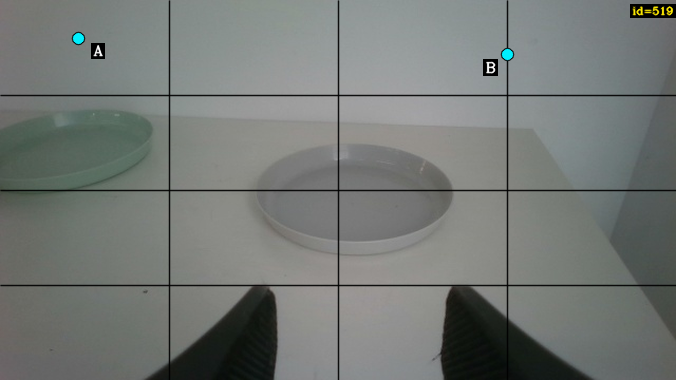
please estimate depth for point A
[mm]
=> About 630 mm
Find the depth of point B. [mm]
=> About 580 mm
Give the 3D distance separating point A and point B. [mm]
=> About 548 mm
